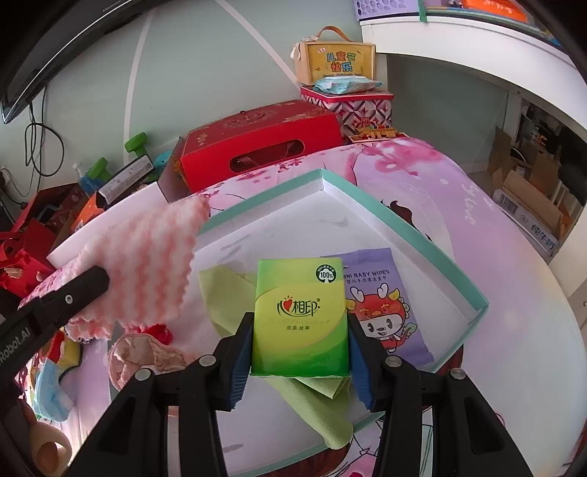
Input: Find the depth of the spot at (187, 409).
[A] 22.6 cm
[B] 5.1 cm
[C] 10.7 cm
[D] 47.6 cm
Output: [B] 5.1 cm
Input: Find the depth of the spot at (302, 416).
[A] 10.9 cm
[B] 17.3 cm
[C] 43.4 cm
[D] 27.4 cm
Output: [A] 10.9 cm
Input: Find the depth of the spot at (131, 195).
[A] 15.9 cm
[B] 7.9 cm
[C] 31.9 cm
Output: [C] 31.9 cm
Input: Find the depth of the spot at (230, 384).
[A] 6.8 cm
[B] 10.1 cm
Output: [A] 6.8 cm
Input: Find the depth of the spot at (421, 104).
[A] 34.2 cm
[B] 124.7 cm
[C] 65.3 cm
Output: [C] 65.3 cm
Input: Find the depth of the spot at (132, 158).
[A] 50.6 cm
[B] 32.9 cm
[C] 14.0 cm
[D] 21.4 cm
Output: [A] 50.6 cm
